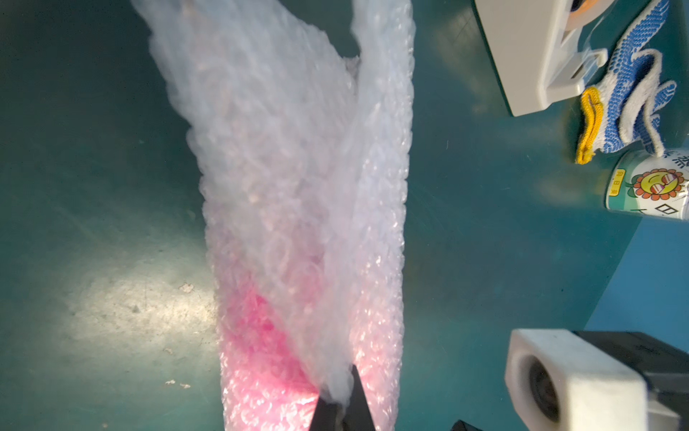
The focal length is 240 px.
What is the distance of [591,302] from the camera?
0.417 m

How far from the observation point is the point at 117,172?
110 millimetres

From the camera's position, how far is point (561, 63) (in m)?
0.173

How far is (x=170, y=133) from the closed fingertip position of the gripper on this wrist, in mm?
122

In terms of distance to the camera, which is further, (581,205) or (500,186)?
(581,205)

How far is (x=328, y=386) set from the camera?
0.253 feet

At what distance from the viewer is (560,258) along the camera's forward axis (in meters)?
0.324

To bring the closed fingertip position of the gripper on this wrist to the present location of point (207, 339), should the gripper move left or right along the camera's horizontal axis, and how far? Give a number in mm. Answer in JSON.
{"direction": "left", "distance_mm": 83}

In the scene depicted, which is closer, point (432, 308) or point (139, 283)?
point (139, 283)

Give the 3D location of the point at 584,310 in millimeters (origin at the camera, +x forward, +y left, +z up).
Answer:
(413, -418, -145)

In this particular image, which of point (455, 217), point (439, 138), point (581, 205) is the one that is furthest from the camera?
point (581, 205)

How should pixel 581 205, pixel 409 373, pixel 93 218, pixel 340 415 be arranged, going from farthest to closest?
pixel 581 205 → pixel 409 373 → pixel 93 218 → pixel 340 415

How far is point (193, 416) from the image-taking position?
0.515ft

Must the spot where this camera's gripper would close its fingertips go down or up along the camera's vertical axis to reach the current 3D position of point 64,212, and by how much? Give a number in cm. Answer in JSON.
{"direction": "up", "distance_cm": 5.4}

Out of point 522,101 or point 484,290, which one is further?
point 484,290

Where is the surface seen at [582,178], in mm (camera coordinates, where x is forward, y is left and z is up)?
(293, -294, 48)

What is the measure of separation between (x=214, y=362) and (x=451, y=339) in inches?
9.11

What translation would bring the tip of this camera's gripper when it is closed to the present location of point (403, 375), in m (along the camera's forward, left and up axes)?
(0.146, -0.062, -0.095)

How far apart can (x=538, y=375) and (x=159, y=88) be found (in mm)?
186

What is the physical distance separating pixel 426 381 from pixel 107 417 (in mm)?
267

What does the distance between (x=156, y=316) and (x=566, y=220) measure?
1.392 feet

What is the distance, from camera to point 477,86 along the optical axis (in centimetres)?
18.6

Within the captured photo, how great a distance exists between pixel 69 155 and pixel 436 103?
0.675ft

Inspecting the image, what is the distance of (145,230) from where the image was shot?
120 millimetres

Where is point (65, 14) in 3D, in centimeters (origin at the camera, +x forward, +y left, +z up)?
(9.2, 10.5, 7.4)

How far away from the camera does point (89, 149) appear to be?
0.341ft
